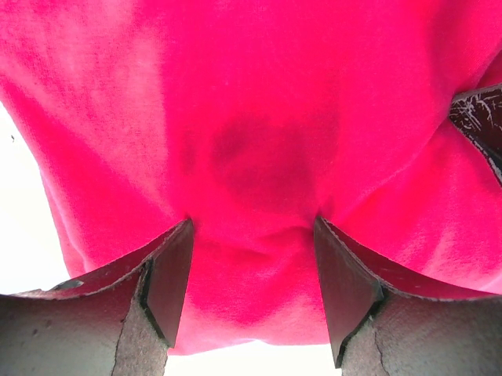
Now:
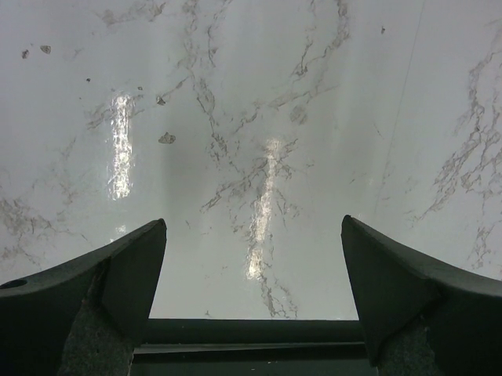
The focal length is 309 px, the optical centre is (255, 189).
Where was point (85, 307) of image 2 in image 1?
on the gripper
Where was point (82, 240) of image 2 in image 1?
out of view
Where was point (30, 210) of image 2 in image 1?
out of view
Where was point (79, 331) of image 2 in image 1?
on the gripper
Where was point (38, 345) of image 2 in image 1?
on the gripper
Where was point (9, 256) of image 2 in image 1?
out of view
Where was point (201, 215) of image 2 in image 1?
out of view
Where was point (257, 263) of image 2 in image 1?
out of view
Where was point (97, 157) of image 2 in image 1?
out of view
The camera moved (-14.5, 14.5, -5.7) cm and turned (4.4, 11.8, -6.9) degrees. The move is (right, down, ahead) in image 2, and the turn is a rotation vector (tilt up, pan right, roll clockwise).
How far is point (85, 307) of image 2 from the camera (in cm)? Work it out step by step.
Match in image 1: it moves with the camera, so can't triangulate
Estimated depth: about 8.1 cm
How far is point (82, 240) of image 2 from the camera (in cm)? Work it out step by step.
Match in image 1: out of view, so can't triangulate
Estimated depth: about 21.2 cm
